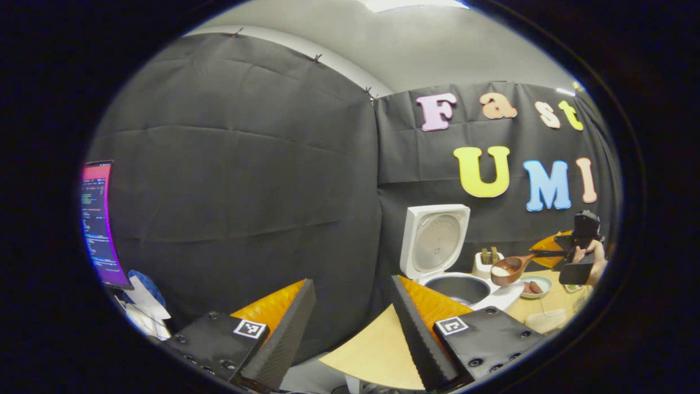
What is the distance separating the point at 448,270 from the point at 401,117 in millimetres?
1260

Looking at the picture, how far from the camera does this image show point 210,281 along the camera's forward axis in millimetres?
402

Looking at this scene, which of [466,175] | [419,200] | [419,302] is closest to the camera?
[419,302]

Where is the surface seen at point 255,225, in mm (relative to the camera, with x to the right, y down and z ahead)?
(-340, 116, 583)

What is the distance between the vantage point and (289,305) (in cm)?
9.5

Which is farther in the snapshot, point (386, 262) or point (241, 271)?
point (386, 262)

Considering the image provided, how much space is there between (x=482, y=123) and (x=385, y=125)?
0.747 m

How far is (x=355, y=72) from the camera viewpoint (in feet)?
7.306

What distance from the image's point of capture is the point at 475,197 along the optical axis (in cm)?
84.6

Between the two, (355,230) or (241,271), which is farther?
(355,230)

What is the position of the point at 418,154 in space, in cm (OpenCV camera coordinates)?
(45.3, -32.4, 111.3)

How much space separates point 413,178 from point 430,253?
71.0cm

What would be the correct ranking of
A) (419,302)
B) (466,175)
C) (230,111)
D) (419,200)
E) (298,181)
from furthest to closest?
1. (419,200)
2. (466,175)
3. (298,181)
4. (230,111)
5. (419,302)

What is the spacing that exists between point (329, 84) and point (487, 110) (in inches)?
41.60

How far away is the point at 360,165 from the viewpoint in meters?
1.134

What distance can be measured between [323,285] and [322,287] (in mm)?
16

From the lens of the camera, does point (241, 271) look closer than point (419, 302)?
No

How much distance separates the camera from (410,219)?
18.87 inches

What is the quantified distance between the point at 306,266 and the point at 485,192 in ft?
3.403

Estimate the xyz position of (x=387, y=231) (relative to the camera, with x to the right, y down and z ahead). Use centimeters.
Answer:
(25.2, 26.4, 116.9)

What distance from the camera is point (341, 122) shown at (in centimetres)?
102.7

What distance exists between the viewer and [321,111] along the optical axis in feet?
2.910

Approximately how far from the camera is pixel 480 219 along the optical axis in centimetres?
81.6
